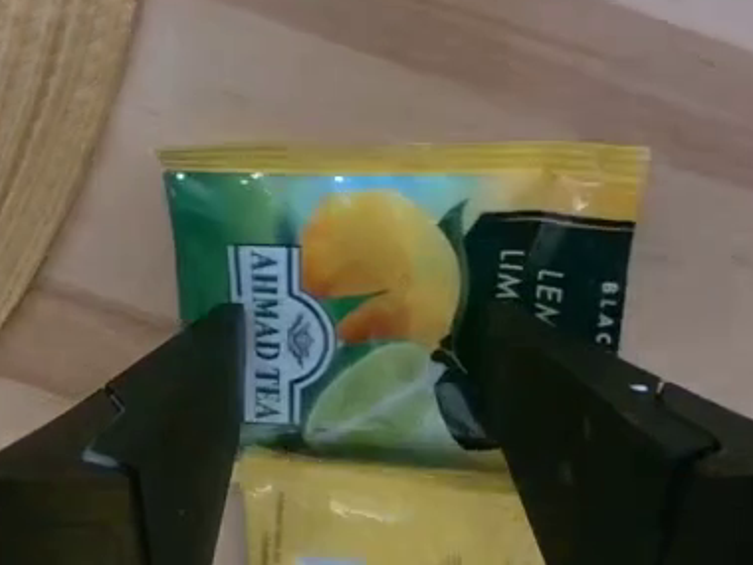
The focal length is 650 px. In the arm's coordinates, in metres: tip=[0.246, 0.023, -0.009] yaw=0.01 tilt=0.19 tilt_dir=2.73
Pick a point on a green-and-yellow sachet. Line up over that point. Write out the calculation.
Green-and-yellow sachet: pixel (397, 304)
Where the gripper would land: (380, 332)
Offset right in the picture ≈ 0.003 m
Offset up in the picture ≈ 0.006 m
Picture right, in the arm's axes = (cos(yaw), sin(yaw)) = (cos(0.01), sin(0.01)) = (1.000, 0.010)
Picture up, in the arm's axes = (-sin(yaw), cos(yaw)) = (-0.010, 1.000)
Move = offset right × picture right + offset up × picture up = 0.003 × (1.000, 0.010) + 0.006 × (-0.010, 1.000) = (0.003, 0.006) m
Goal = tip + move = (0.246, 0.023) + (0.003, 0.006) = (0.249, 0.029) m
Distance to move = √(0.003² + 0.006²) = 0.007 m
Already lined up (within 0.02 m)? 0.007 < 0.02, so yes
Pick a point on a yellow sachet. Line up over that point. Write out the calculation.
Yellow sachet: pixel (359, 540)
Where the gripper would land: (380, 332)
Offset right in the picture ≈ -0.002 m
Offset up in the picture ≈ -0.045 m
Picture right, in the arm's axes = (cos(yaw), sin(yaw)) = (cos(0.01), sin(0.01)) = (1.000, 0.010)
Picture up, in the arm's axes = (-sin(yaw), cos(yaw)) = (-0.010, 1.000)
Move = offset right × picture right + offset up × picture up = -0.002 × (1.000, 0.010) + (-0.045) × (-0.010, 1.000) = (-0.002, -0.045) m
Goal = tip + move = (0.246, 0.023) + (-0.002, -0.045) = (0.244, -0.022) m
Distance to move = √((-0.002)² + (-0.045)²) = 0.045 m
Already lined up (within 0.02 m)? 0.045 ≥ 0.02, so no
